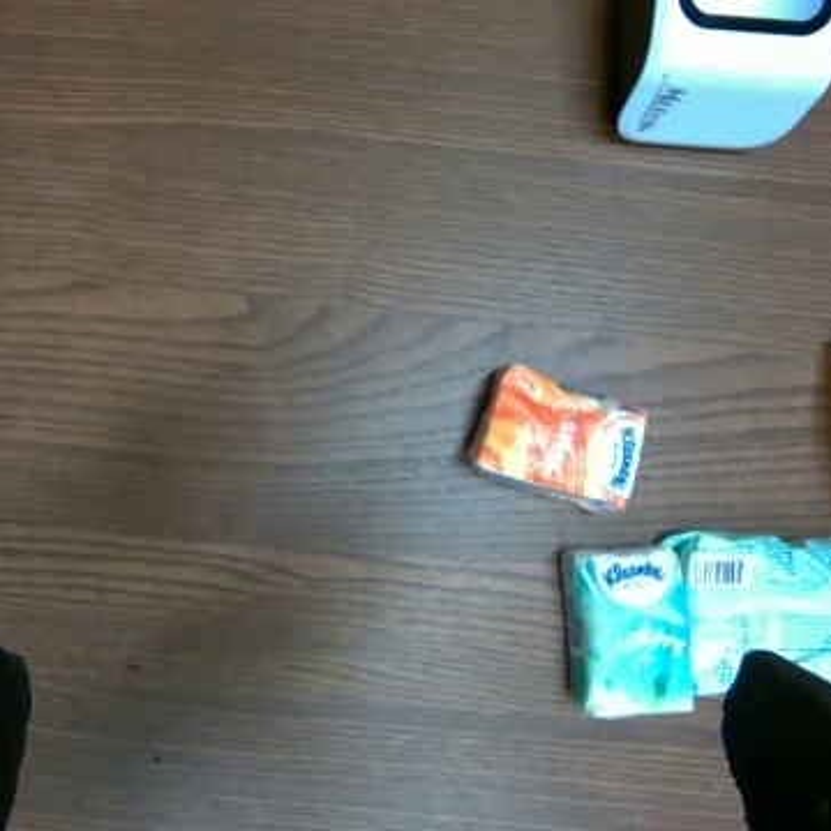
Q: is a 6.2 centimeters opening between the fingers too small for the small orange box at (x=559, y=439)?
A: No
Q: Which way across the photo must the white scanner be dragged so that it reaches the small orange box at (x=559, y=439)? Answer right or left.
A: Left
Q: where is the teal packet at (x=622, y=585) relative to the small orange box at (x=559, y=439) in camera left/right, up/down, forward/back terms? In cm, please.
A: 2.9 centimeters to the right, then 6.7 centimeters down, then 0.2 centimeters back
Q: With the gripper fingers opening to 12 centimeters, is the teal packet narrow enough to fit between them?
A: Yes
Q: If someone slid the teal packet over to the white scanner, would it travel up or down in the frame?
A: Up
